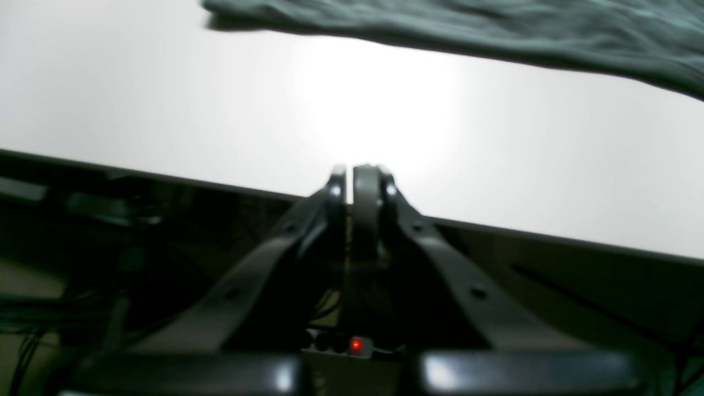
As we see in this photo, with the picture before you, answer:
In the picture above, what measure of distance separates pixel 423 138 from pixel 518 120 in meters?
0.046

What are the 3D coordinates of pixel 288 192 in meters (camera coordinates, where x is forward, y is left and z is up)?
(0.126, 0.029, 0.004)

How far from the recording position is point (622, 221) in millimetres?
125

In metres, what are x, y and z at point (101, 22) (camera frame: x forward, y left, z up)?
(0.163, 0.143, 0.099)

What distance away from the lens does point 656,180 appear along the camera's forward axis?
0.431 ft

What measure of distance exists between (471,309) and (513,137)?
10.4 cm

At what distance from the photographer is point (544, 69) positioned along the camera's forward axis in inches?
5.80

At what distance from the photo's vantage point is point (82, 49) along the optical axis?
157 mm

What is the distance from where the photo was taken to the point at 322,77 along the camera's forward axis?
14.6 cm

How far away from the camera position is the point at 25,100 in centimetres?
14.7

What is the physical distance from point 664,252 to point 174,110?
8.80 inches

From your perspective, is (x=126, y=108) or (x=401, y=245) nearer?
(x=401, y=245)

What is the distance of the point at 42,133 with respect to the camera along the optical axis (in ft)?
0.458

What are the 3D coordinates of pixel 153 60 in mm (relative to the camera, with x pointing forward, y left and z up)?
(152, 105, 72)

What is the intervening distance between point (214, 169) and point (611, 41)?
0.206 meters

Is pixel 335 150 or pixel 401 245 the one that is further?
pixel 335 150

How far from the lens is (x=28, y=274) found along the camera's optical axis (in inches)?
30.80

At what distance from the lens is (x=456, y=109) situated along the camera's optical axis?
140mm

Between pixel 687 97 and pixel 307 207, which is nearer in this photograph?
pixel 307 207

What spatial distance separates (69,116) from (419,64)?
0.172 metres

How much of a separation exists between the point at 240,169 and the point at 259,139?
0.054ft
